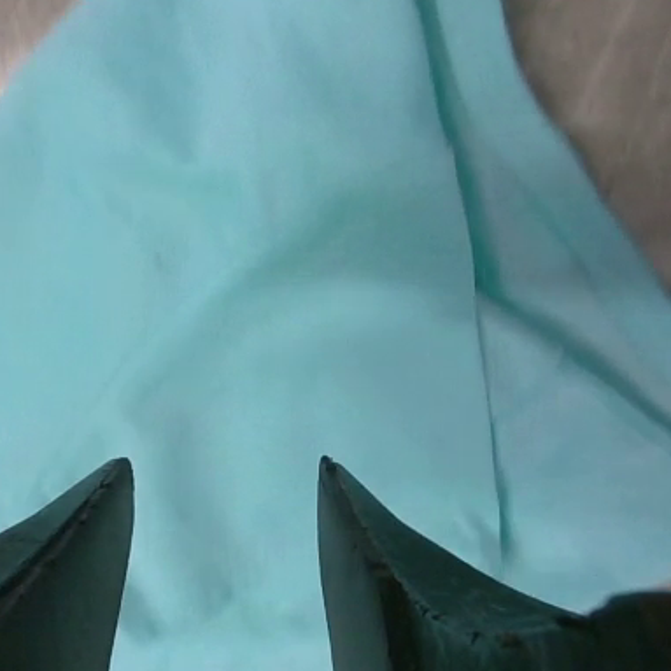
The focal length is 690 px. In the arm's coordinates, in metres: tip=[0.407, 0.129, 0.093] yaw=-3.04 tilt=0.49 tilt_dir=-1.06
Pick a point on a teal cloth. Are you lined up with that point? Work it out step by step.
Teal cloth: at (270, 223)
Going straight down, the gripper lands at: (285, 349)
Error right in the image ≈ -0.005 m
Error up in the image ≈ 0.039 m
Image right, in the arm's axes = (cos(yaw), sin(yaw)) = (cos(-3.04), sin(-3.04)) = (-0.995, -0.101)
Image up, in the arm's axes = (-sin(yaw), cos(yaw)) = (0.101, -0.995)
Move = error right × image right + error up × image up = -0.005 × (-0.995, -0.101) + 0.039 × (0.101, -0.995) = (0.009, -0.038) m
New position = tip + move = (0.407, 0.129) + (0.009, -0.038) = (0.416, 0.091) m
Length of the move = √(0.009² + (-0.038)²) = 0.039 m
Lined up (within 0.02 m)? 0.039 ≥ 0.02, so no
